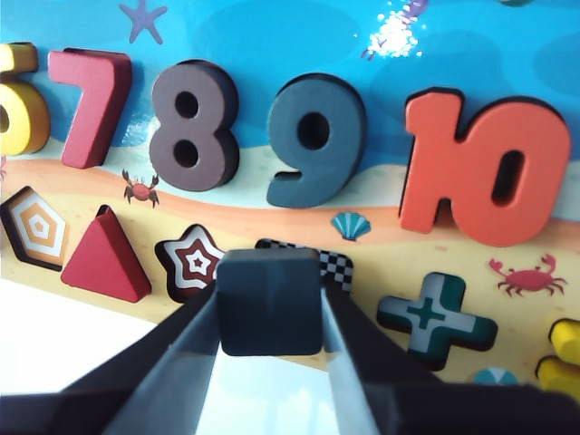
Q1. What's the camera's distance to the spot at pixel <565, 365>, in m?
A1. About 0.121m from the camera.

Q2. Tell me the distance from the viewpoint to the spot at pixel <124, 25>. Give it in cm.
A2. The camera is 13.0cm from the spot at pixel <124, 25>.

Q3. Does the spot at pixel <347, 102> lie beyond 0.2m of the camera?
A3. no

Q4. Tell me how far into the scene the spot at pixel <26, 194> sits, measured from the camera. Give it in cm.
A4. It's roughly 16.8cm from the lens.

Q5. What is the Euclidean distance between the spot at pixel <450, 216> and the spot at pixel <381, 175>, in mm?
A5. It's about 23mm.

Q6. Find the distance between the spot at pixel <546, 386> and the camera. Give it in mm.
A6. Roughly 121mm from the viewpoint.

